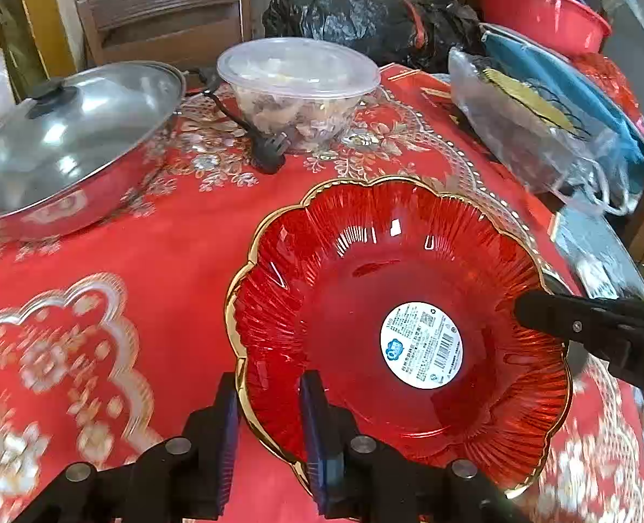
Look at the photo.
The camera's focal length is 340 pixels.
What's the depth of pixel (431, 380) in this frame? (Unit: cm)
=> 14.2 centimeters
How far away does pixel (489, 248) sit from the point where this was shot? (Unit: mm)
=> 168 millimeters
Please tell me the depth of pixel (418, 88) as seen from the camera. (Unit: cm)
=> 52.3 centimeters
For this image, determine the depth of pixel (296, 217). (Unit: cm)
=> 15.3 centimeters
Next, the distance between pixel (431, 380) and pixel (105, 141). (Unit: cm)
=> 39.4 centimeters
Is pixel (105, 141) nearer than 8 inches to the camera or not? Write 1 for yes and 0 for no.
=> 0
